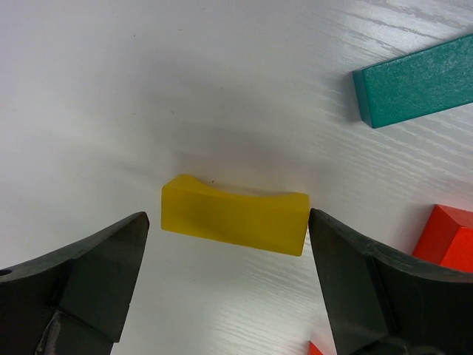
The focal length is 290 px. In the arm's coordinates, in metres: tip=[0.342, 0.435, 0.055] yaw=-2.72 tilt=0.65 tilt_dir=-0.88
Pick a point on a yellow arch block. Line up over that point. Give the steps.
Yellow arch block: at (197, 210)
Going straight down, the gripper lands at: (227, 217)
Gap right in the image: about -0.015 m
Gap up in the image: about 0.003 m
Image right, in the arm's axes = (cos(yaw), sin(yaw)) = (cos(-2.72), sin(-2.72)) = (-0.912, -0.409)
Image up, in the arm's axes = (-sin(yaw), cos(yaw)) = (0.409, -0.912)
Move = gap right * image right + gap up * image up = -0.015 * (-0.912, -0.409) + 0.003 * (0.409, -0.912) = (0.015, 0.003) m
New position = tip + move = (0.342, 0.435) + (0.015, 0.003) = (0.357, 0.438) m
Distance to move = sqrt(0.015^2 + 0.003^2) = 0.015 m
Lined up before the move (within 0.02 m)? 0.015 < 0.02, so yes
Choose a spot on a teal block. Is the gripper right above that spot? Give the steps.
Teal block: at (426, 81)
Going straight down, the gripper lands at: (227, 217)
Gap right in the image: about 0.082 m
Gap up in the image: about 0.063 m
Image right, in the arm's axes = (cos(yaw), sin(yaw)) = (cos(-2.72), sin(-2.72)) = (-0.912, -0.409)
Image up, in the arm's axes = (-sin(yaw), cos(yaw)) = (0.409, -0.912)
Move = gap right * image right + gap up * image up = 0.082 * (-0.912, -0.409) + 0.063 * (0.409, -0.912) = (-0.049, -0.091) m
New position = tip + move = (0.342, 0.435) + (-0.049, -0.091) = (0.293, 0.344) m
Distance to move = sqrt((-0.049)^2 + (-0.091)^2) = 0.103 m
Lined up (within 0.02 m)? 0.103 >= 0.02, so no
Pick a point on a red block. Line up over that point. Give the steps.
Red block: at (446, 242)
Going straight down, the gripper lands at: (227, 217)
Gap right in the image: about 0.102 m
Gap up in the image: about -0.007 m
Image right, in the arm's axes = (cos(yaw), sin(yaw)) = (cos(-2.72), sin(-2.72)) = (-0.912, -0.409)
Image up, in the arm's axes = (-sin(yaw), cos(yaw)) = (0.409, -0.912)
Move = gap right * image right + gap up * image up = 0.102 * (-0.912, -0.409) + (-0.007) * (0.409, -0.912) = (-0.096, -0.035) m
New position = tip + move = (0.342, 0.435) + (-0.096, -0.035) = (0.246, 0.400) m
Distance to move = sqrt((-0.096)^2 + (-0.035)^2) = 0.102 m
Lined up before the move (within 0.02 m)? 0.102 >= 0.02, so no
